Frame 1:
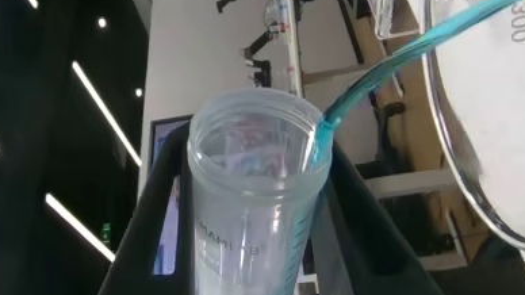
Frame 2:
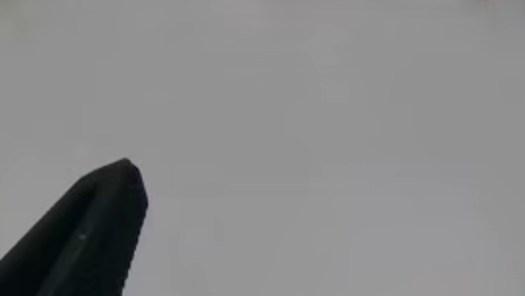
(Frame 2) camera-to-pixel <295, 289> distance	0.9 feet
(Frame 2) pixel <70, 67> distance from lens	1.4 feet
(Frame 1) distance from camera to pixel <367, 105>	12.8 feet
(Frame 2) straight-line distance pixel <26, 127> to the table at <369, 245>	0.7 feet
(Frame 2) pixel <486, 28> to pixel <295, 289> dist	0.9 feet
